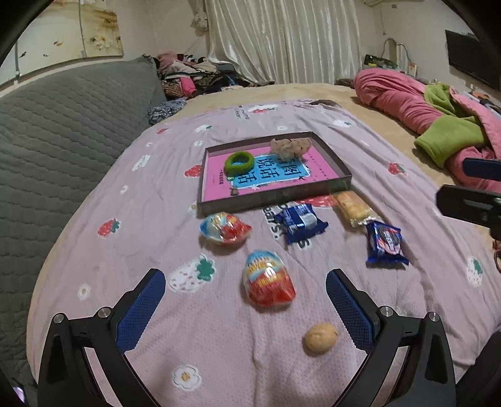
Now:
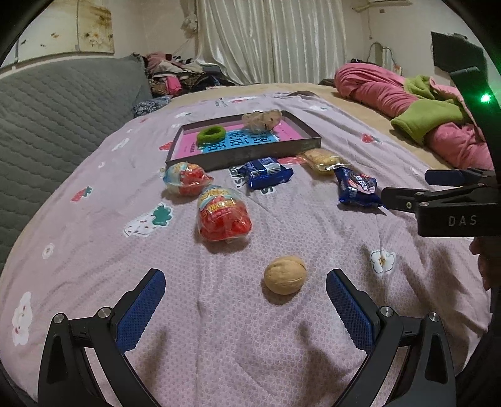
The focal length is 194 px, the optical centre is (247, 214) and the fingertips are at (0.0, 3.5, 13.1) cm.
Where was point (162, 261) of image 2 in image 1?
[215, 320]
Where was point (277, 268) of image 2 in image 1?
[317, 336]
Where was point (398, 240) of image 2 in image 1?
[411, 296]
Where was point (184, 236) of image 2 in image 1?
[231, 295]
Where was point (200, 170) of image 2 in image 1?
[240, 222]
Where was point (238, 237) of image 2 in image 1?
[284, 303]
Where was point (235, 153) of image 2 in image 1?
[268, 195]
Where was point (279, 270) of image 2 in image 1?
[318, 339]
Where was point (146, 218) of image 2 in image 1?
[190, 272]
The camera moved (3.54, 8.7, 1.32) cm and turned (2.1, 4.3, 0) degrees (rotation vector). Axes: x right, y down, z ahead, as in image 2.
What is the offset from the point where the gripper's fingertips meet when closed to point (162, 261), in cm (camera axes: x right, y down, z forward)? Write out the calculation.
Same point in image 1: (215, 320)
Lens distortion: too large to triangulate
Estimated depth ~ 18.6 cm
Right of the camera ~ -8.9 cm
Down from the camera ~ 4.9 cm
Offset = (right, down, depth) - fingertips = (-8.9, 4.9, 18.6) - (0.0, 3.5, 13.1) = (-8.9, 1.4, 5.5) cm
If I closed now, would that point be between the fingertips? no
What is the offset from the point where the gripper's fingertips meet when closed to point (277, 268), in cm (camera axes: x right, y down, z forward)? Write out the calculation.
Same point in image 1: (317, 336)
Lens distortion: too large to triangulate
Estimated depth ~ 14.3 cm
Right of the camera = (x - centre x) * depth / focal length = (277 - 247) * 14.3 / 194 = 2.2 cm
Down from the camera = (y - centre y) * depth / focal length = (268 - 214) * 14.3 / 194 = 4.0 cm
Offset = (right, down, depth) - fingertips = (2.2, 4.0, 14.3) - (0.0, 3.5, 13.1) = (2.2, 0.5, 1.2) cm
If I closed now, would that point be between the fingertips? maybe
